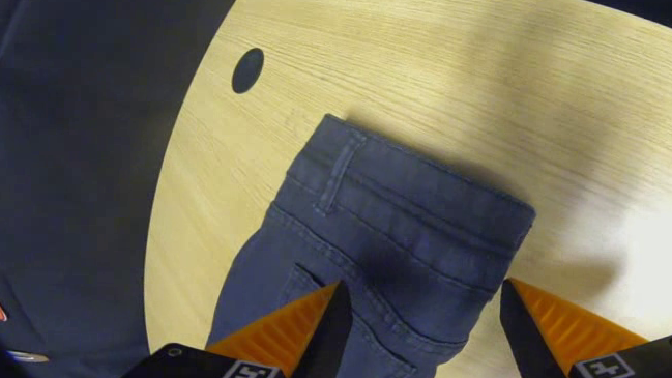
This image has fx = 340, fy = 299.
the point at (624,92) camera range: 0.115 m
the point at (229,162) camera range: 0.327 m
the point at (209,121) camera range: 0.369 m
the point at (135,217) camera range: 0.462 m
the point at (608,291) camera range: 0.116 m
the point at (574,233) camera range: 0.132 m
